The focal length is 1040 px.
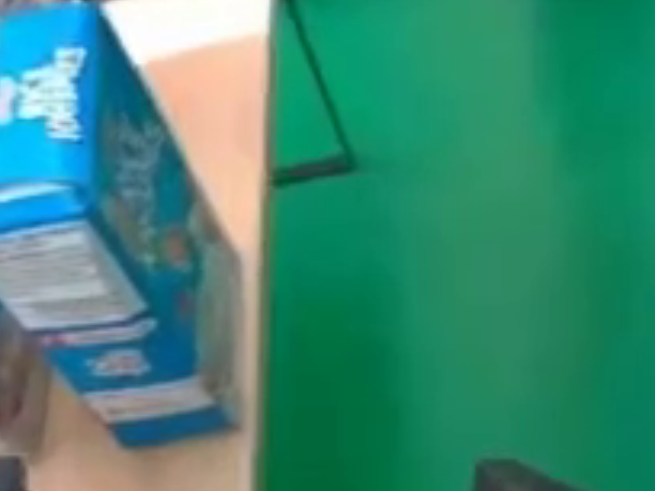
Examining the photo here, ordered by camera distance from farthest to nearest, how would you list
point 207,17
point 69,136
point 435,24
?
point 435,24 → point 207,17 → point 69,136

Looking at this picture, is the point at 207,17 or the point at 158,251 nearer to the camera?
the point at 158,251

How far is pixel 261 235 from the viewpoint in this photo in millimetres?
378

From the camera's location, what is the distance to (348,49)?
2.090 feet

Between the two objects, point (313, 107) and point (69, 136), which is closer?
point (69, 136)

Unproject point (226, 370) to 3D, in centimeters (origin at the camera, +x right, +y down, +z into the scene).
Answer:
(-3.2, 3.9, 32.2)

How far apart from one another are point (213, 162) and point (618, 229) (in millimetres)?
213

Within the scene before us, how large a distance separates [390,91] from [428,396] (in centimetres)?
19.7

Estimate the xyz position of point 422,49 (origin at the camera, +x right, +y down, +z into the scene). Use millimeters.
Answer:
(51, -111, 620)

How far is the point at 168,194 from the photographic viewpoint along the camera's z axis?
30.4 cm

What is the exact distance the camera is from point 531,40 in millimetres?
603

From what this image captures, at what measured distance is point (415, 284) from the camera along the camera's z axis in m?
0.528

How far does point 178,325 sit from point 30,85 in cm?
7.7

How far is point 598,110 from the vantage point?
563mm

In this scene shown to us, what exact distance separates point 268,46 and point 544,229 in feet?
0.574

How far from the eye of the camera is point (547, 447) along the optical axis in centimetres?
46.1

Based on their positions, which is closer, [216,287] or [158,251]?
[158,251]

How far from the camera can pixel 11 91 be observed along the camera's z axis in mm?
260

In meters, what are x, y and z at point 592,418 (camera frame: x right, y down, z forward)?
(0.111, 0.075, 0.465)

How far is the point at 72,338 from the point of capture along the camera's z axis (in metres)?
0.280

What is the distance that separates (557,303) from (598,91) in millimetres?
130

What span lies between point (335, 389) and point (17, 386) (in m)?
0.199

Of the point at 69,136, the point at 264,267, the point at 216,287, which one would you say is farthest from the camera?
the point at 264,267
